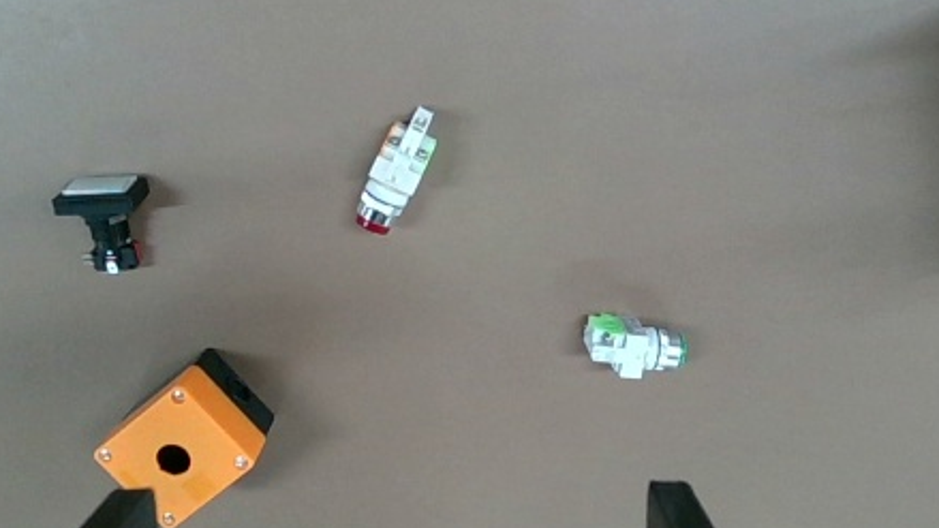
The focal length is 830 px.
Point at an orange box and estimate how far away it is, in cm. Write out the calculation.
Location: (193, 439)
Edges: (149, 398), (227, 486)
Size in the image = √((227 − 149)² + (486 − 398)²) = 118 px
Real size ≈ 7.4 cm
Distance = focal length × real size / size in the image = 830 × 7.4 / 118 = 52.1 cm
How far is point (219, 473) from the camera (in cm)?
51.8
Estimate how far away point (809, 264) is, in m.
0.558
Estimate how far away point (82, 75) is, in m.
0.530
